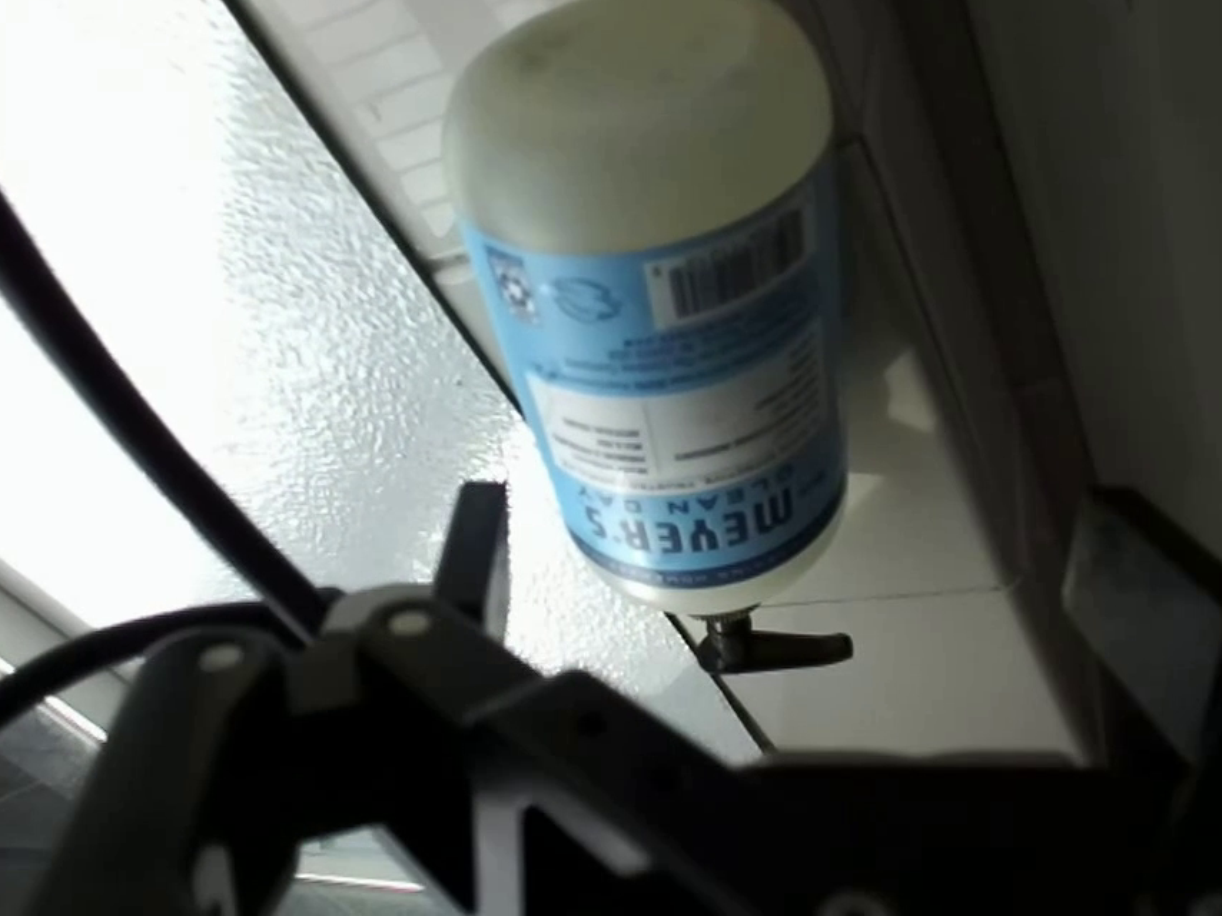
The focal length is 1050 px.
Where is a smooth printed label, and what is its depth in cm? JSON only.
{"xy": [670, 341], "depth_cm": 17.0}
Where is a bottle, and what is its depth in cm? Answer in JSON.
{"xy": [638, 123], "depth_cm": 15.9}
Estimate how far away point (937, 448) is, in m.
0.264
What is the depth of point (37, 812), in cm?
51.0
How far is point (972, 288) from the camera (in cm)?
31.1
